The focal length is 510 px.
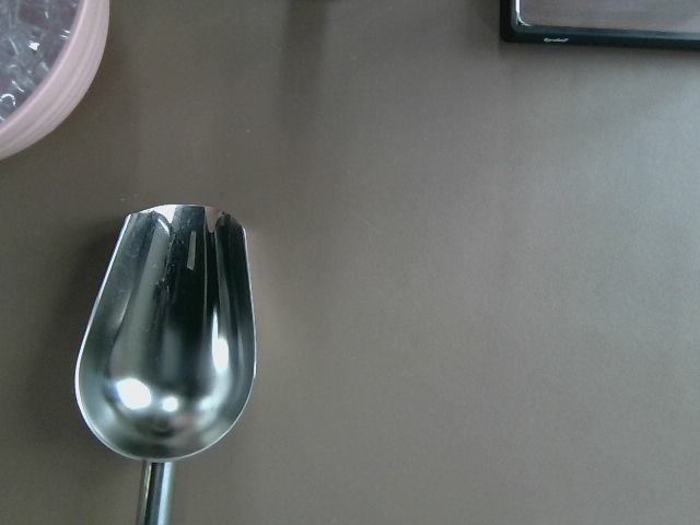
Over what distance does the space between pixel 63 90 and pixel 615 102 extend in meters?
0.332

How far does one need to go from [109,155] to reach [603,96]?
32.5 cm

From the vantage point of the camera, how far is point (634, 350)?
34.6 cm

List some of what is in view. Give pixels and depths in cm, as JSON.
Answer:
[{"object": "scoop", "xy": [168, 351], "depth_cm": 29.6}]

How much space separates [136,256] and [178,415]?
9.6cm

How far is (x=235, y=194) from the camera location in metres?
0.321

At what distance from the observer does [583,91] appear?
34.0cm

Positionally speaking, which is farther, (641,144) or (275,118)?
(641,144)

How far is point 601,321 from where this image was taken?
1.126ft

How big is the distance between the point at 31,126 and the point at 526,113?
0.941 feet

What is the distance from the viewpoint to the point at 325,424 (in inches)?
12.92

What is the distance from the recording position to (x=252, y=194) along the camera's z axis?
1.057 feet

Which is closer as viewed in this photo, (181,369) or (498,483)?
(181,369)

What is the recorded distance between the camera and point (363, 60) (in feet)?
1.073

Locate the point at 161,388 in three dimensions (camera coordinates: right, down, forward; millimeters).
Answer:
(-110, 74, 294)

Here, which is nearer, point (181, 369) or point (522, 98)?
point (181, 369)

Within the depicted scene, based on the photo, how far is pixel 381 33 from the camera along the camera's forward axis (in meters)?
0.328

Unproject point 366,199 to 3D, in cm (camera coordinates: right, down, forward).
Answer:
(1.0, -4.0, 32.8)
